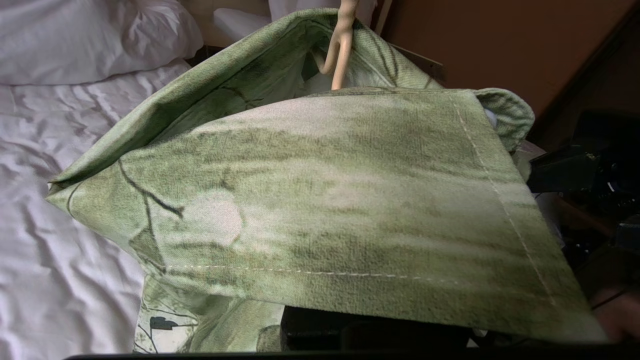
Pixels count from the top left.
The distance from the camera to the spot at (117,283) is forty-two centimetres.
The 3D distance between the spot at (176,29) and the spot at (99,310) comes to eighty-seven centimetres.
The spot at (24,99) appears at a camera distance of sixty-three centimetres.
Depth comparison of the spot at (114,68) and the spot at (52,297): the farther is the spot at (114,68).
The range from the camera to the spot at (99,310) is thirty-nine centimetres.
